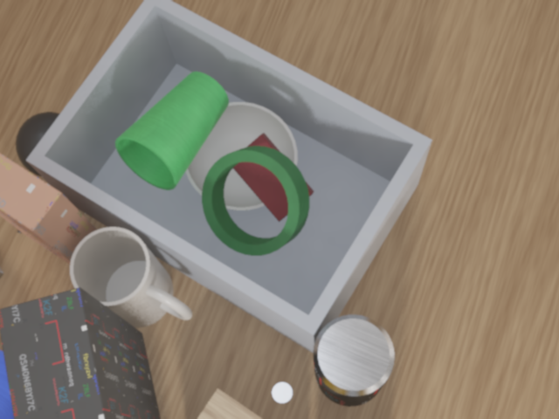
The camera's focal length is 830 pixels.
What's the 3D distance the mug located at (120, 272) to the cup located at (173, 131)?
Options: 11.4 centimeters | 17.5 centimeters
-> 17.5 centimeters
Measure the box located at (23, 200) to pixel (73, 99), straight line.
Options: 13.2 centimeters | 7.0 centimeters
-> 13.2 centimeters
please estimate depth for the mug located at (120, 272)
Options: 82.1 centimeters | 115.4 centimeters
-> 82.1 centimeters
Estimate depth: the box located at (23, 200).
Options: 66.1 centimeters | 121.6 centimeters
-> 66.1 centimeters
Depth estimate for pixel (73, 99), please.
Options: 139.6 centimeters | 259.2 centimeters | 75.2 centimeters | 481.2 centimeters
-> 75.2 centimeters
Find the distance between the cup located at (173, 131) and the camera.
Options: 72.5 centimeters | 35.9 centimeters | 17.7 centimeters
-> 72.5 centimeters
